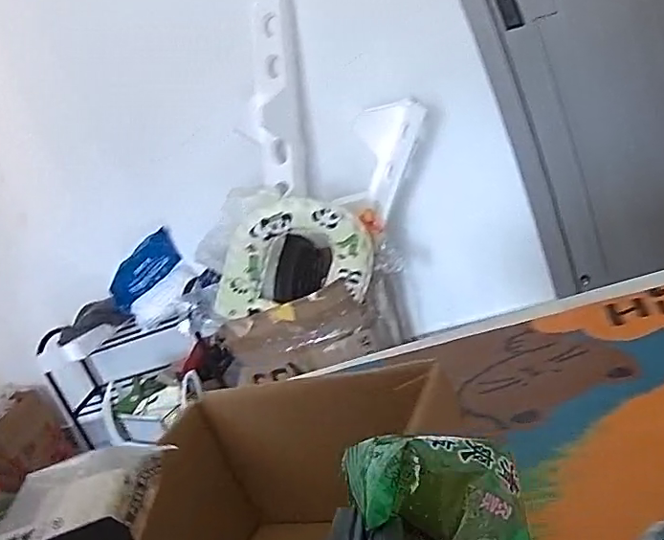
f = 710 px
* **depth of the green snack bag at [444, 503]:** 0.12 m
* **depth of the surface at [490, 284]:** 2.00 m
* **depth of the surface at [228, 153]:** 2.01 m
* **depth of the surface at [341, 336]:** 1.79 m
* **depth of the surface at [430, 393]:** 0.31 m
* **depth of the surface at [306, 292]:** 1.82 m
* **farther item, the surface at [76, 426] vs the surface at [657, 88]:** the surface at [76, 426]
